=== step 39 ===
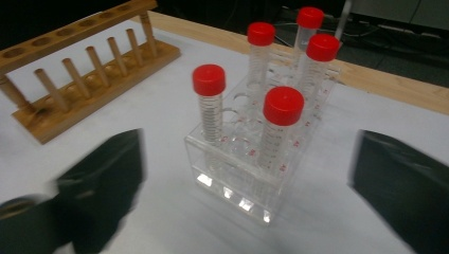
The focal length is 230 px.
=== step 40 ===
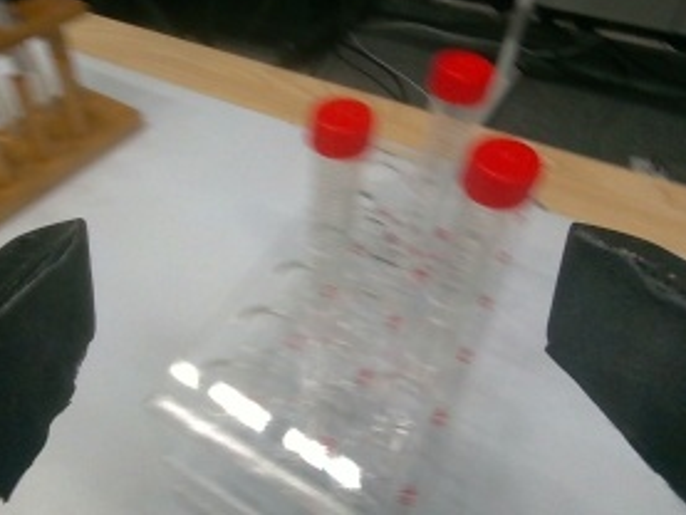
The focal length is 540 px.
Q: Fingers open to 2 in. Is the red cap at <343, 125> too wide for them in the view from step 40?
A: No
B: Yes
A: A
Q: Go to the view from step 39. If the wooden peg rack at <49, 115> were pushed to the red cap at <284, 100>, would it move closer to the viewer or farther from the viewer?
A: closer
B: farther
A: A
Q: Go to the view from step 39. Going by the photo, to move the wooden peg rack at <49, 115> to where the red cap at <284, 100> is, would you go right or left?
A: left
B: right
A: B
